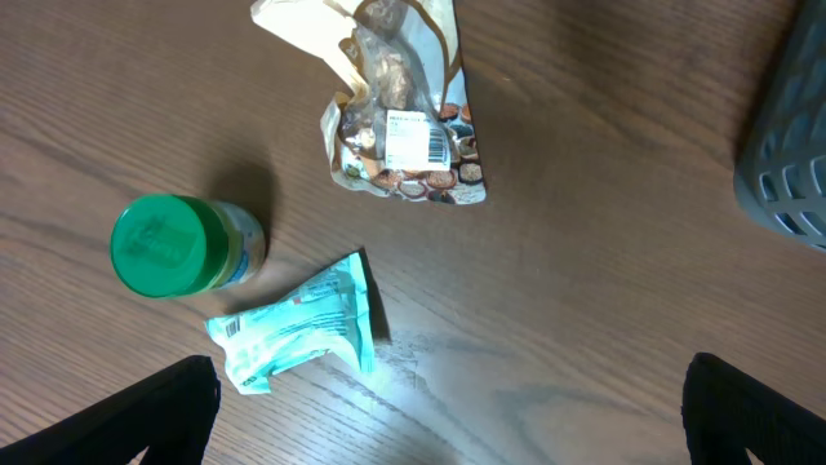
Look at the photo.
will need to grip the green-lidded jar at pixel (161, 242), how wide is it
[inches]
Something like 2.4 in.

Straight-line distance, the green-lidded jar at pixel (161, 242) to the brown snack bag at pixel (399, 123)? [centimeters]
17.0 cm or so.

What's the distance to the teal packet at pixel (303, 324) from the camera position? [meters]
That's 0.286 m.

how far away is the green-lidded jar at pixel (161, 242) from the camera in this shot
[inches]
Depth: 10.1 in.

